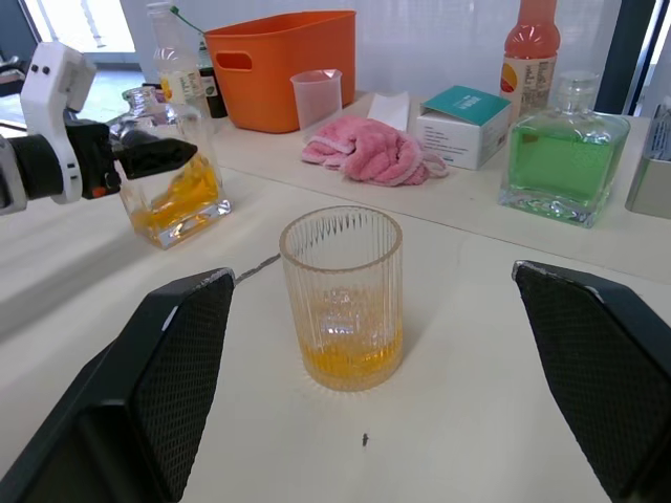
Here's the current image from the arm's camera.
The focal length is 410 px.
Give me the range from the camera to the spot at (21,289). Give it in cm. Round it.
36
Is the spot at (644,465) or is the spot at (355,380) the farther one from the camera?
spot at (355,380)
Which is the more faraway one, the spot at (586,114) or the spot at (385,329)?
spot at (586,114)
